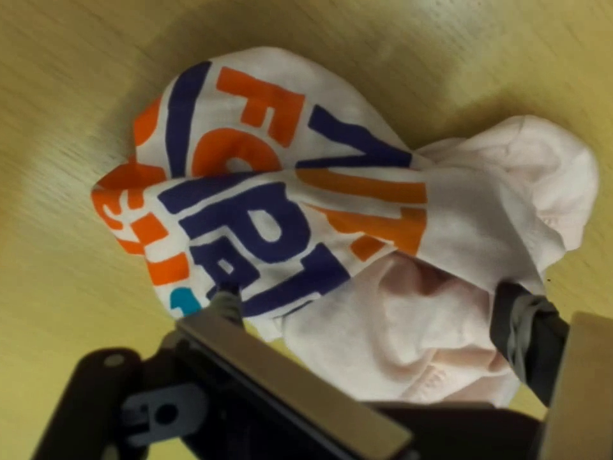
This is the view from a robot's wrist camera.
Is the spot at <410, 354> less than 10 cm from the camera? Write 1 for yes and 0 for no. 0
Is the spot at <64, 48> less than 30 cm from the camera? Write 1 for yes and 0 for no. 1
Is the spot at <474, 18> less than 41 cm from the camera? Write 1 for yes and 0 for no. 1
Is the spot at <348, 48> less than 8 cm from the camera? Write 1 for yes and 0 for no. 0
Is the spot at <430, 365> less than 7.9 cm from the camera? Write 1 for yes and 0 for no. 0
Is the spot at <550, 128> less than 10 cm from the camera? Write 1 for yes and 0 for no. 0
